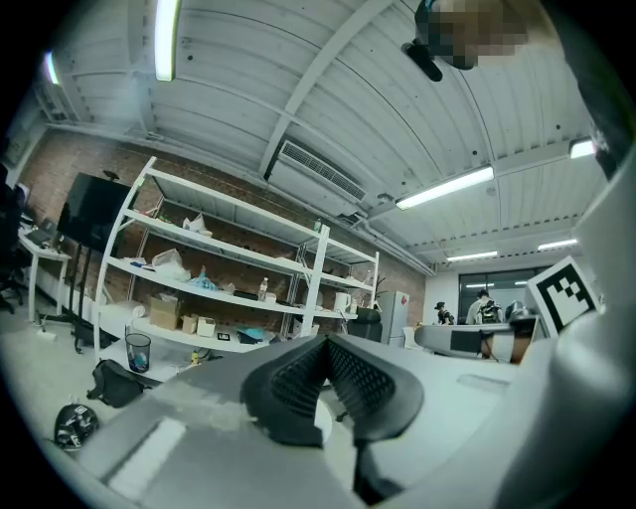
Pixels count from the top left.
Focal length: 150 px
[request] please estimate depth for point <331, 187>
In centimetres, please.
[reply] 186 cm.
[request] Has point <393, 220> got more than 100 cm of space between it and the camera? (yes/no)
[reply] Yes.
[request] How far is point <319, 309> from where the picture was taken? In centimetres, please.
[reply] 156 cm.
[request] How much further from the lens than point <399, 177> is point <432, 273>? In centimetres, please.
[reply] 212 cm.
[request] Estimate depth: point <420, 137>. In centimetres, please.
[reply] 112 cm.
